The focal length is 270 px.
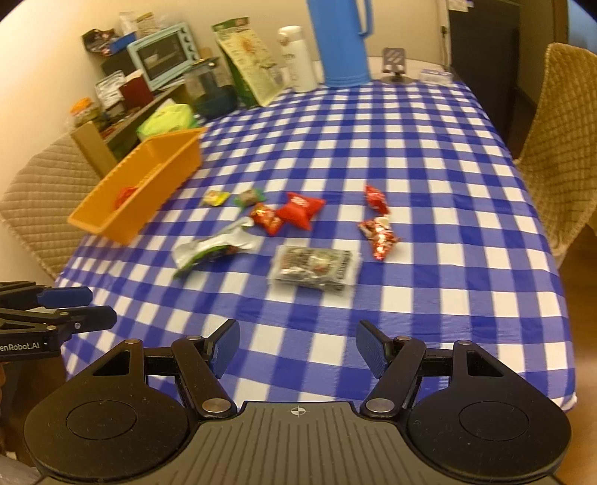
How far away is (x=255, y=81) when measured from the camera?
1.937 feet

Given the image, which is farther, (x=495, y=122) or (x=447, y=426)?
(x=495, y=122)

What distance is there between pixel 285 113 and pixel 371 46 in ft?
3.004

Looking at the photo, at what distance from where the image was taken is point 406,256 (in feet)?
0.889

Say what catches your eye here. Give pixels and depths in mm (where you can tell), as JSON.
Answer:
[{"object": "orange tray", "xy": [149, 202], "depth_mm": 403}, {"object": "silver pouch", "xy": [215, 248], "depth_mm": 312}, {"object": "clear pack", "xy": [315, 269]}]

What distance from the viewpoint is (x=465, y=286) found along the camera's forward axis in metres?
0.233

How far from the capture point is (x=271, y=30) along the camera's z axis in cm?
106.3

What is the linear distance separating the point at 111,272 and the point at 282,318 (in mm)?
292

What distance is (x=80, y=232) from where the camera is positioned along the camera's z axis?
855mm

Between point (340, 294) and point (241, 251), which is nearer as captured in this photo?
point (340, 294)

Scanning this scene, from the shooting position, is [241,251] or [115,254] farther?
[115,254]

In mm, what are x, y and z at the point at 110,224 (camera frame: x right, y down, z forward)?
(-265, -48, 332)

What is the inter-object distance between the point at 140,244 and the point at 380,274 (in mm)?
350

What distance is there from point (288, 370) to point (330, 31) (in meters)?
0.698

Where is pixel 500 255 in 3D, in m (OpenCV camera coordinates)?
(0.217, -0.003, 0.240)

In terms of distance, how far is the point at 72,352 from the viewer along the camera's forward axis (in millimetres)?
289

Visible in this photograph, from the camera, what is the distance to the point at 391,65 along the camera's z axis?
1.772 feet

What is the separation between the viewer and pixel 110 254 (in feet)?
1.313
